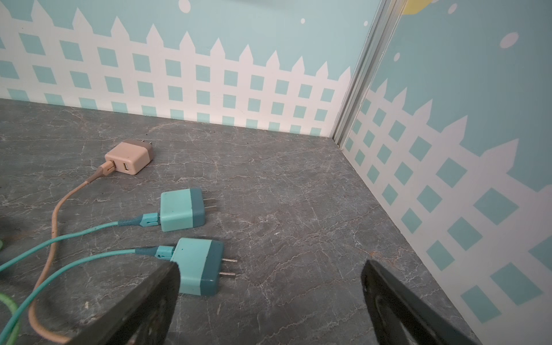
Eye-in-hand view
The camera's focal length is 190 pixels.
Q1. is point [136, 18] behind point [442, 97] depth-wise
A1. Yes

Q2. The tan plug @ [131, 157] — depth?
A2. 0.266 m

Q3. How far apart are point [442, 97] and the tan plug @ [131, 157] in real space, point to point?
A3. 0.466 m

Q4. Point [467, 212] vs point [168, 275]: how much deeper into the scene is the first?
A4. 0.171 m

Q5. Length of the straight line joining point [71, 155] and point [467, 212]?
A5. 0.558 m

Q6. Does point [71, 155] sit beyond the 0.5 m mark from the camera?
A6. No

